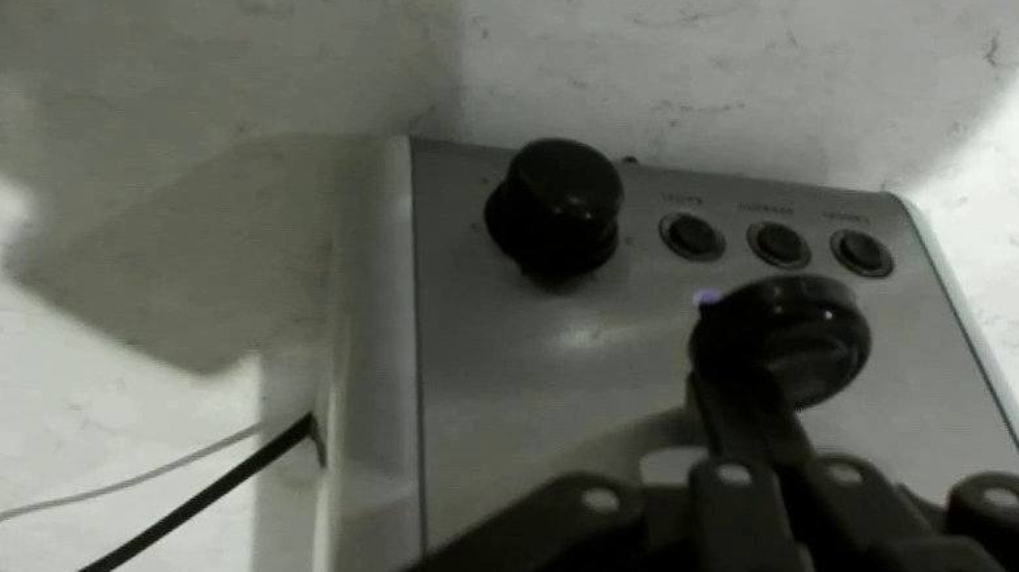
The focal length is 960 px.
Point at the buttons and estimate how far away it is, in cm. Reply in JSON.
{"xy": [777, 246], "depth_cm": 22.2}
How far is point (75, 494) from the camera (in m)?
0.36
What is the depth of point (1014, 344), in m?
0.35
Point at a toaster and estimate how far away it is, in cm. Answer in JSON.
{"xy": [517, 404], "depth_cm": 18.5}
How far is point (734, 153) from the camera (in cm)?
26.4
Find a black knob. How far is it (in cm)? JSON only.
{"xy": [557, 200], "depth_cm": 19.4}
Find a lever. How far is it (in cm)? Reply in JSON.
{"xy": [810, 337], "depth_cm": 16.0}
